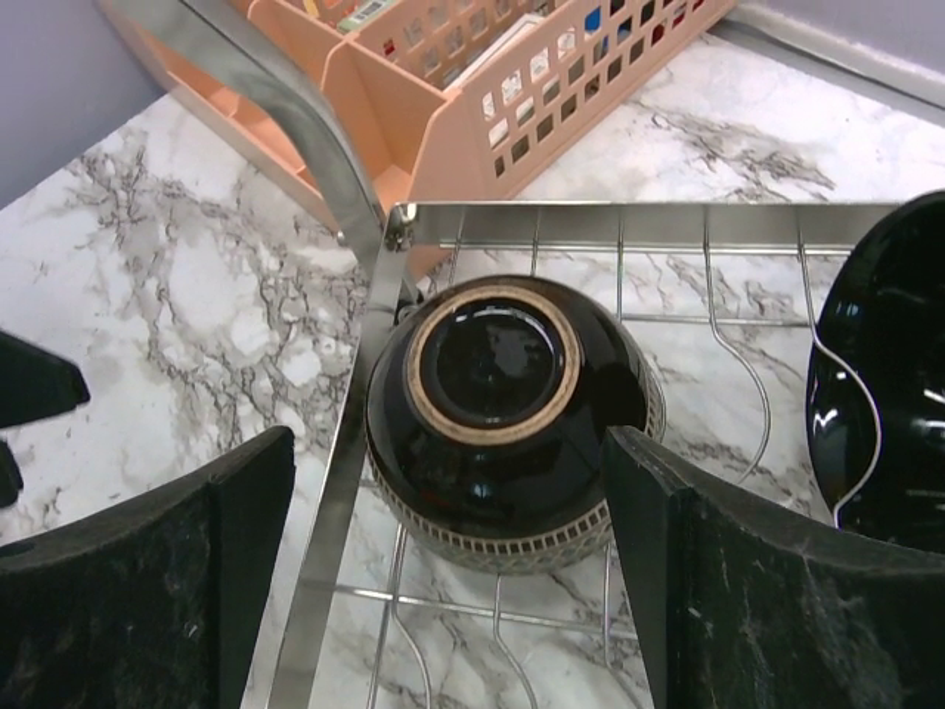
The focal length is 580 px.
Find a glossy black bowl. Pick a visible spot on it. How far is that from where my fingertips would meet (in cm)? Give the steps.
Where the fingertips would meet: pixel (448, 428), depth: about 14.9 cm
Glossy black bowl: pixel (499, 384), depth: about 17.3 cm
Ahead = object depth - fingertip depth = 17.3 - 14.9 = 2.4 cm
Right of the fingertips: about 1.4 cm
Down from the fingertips: about -1.0 cm
Total distance = sqrt(ahead^2 + right^2 + down^2) = sqrt(2.4^2 + 1.4^2 + (-1.0)^2) = 3.0 cm
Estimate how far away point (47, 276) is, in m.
0.387
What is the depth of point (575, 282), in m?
0.315
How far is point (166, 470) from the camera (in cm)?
30.5
